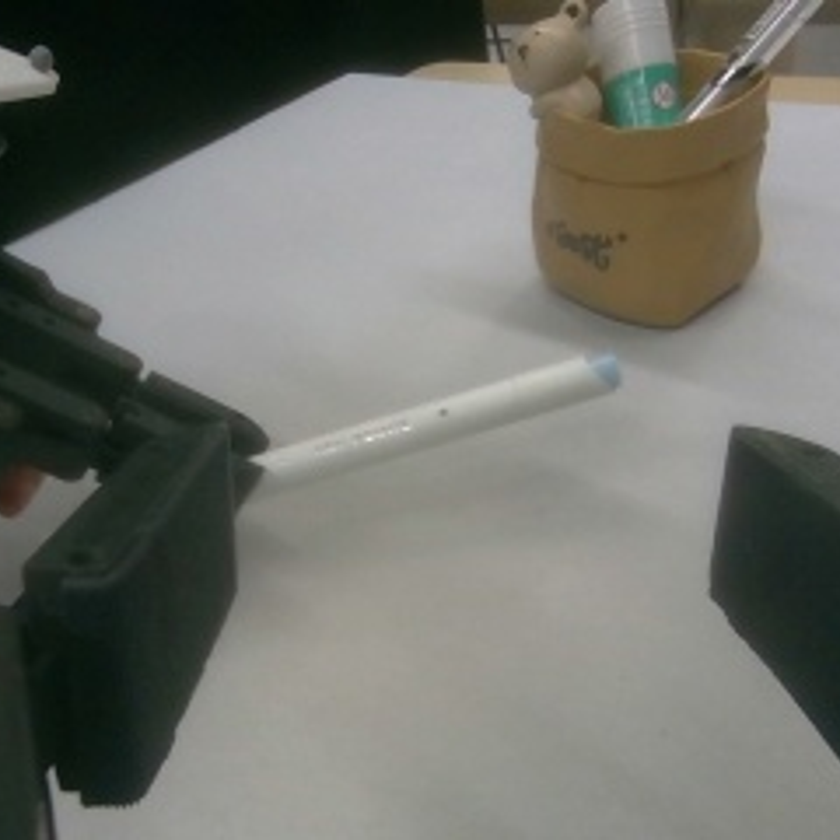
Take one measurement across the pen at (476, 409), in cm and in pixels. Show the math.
Actual span ≈ 11.0 cm
Edge pixels: (248, 478), (616, 367)
Span in pixels = √((616 - 248)² + (478 - 367)²) = 384 px
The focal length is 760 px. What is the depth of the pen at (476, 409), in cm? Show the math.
Distance from the camera = focal length · actual span / span in pixels = 760 · 11.0 / 384 = 21.8 cm
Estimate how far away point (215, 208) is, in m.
0.471
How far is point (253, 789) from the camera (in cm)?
17.9
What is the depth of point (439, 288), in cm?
34.1
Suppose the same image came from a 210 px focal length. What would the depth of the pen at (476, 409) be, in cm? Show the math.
Distance from the camera = focal length · actual span / span in pixels = 210 · 11.0 / 384 = 6.0 cm
